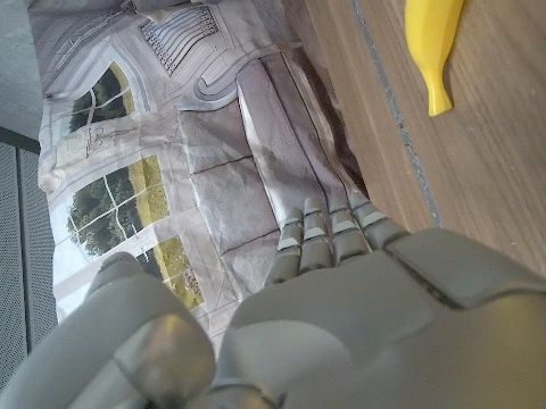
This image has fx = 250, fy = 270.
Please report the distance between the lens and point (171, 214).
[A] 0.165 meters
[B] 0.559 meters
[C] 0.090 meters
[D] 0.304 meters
B
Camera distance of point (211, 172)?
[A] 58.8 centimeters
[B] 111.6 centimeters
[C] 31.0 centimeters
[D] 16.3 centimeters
A
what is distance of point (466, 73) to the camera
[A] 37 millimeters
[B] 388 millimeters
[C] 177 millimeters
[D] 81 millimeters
C
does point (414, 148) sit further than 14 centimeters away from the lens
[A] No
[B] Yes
B
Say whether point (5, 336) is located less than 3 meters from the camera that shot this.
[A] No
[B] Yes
B
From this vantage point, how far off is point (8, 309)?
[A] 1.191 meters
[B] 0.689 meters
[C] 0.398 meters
A
